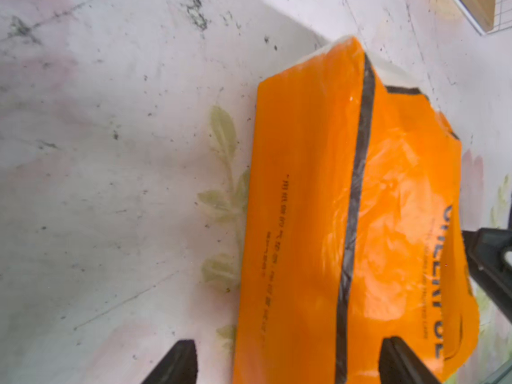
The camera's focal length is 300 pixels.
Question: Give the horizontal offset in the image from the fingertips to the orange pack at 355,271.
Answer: right by 0.023 m

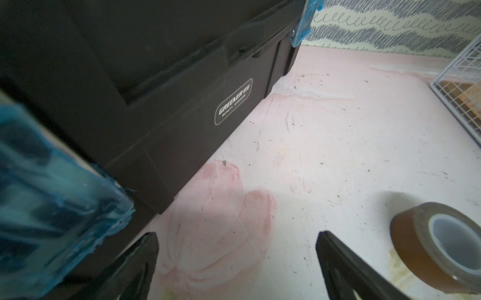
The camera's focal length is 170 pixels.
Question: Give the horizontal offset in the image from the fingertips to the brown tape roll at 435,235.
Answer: right by 0.146 m

